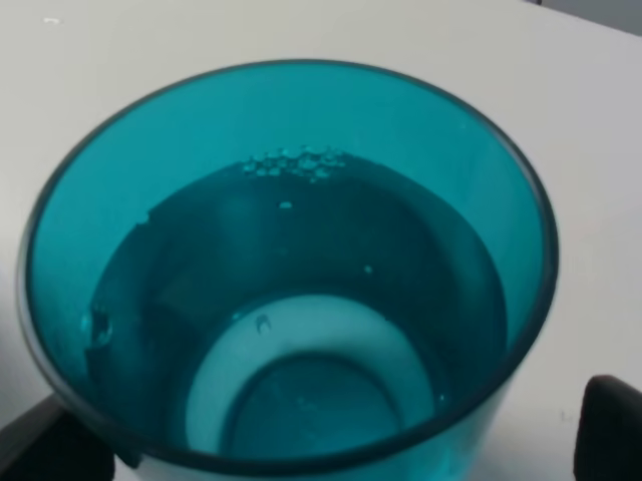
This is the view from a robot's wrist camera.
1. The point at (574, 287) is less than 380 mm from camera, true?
Yes
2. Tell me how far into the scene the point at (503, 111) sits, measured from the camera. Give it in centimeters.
24.9
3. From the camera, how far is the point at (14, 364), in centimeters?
18.3
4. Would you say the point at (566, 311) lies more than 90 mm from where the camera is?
Yes
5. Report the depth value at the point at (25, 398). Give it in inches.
6.9
